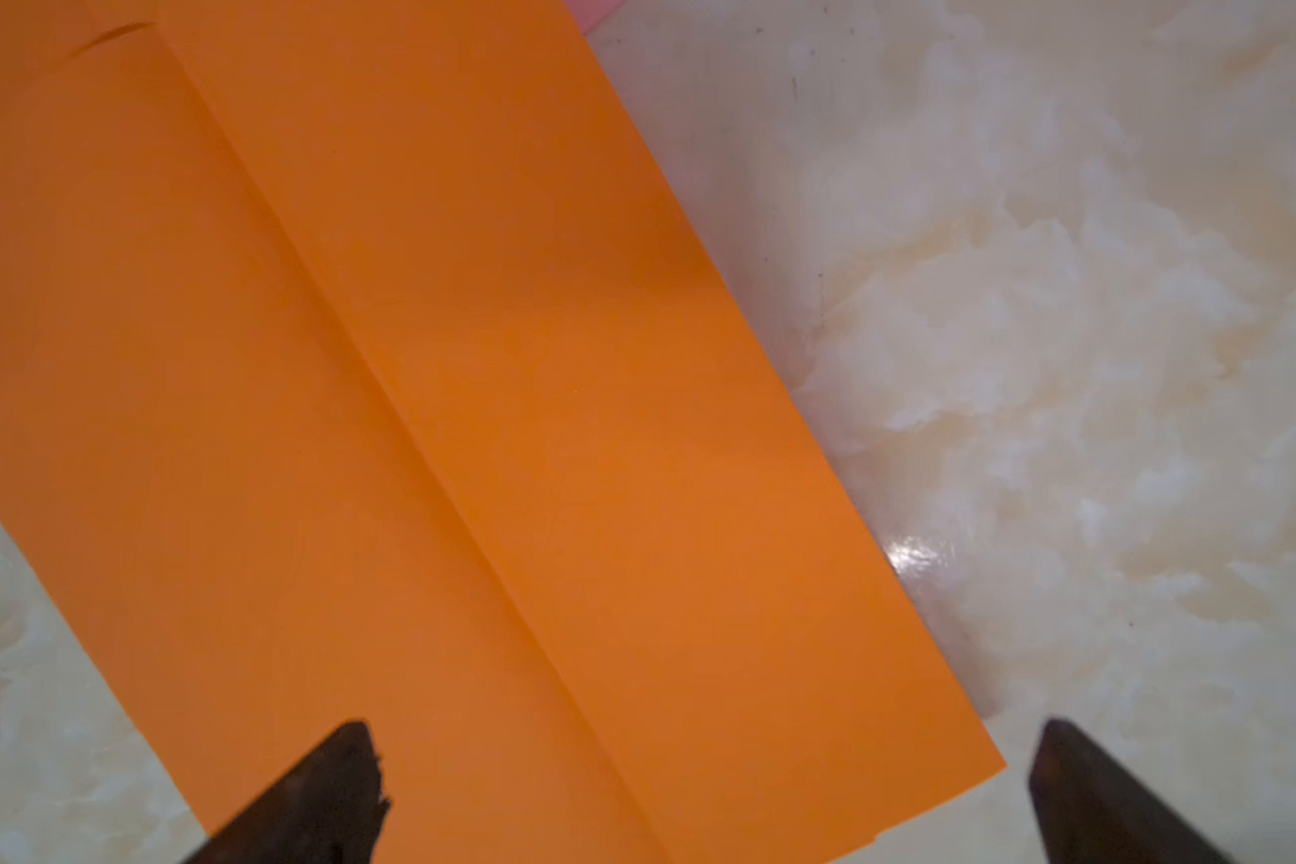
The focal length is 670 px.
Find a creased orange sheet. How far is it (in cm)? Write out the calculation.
Position in the image: (317, 335)
Opposite edges: (46, 584), (682, 218)
Size in pixels = √((682 − 46)² + (584 − 218)²) = 734 px
Real size ≈ 23.4 cm
Depth = focal length × real size ÷ size in pixels = 670 × 23.4 ÷ 734 = 21.4 cm
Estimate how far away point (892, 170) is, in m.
0.188
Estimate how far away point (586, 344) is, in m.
0.196
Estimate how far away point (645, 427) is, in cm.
20.0
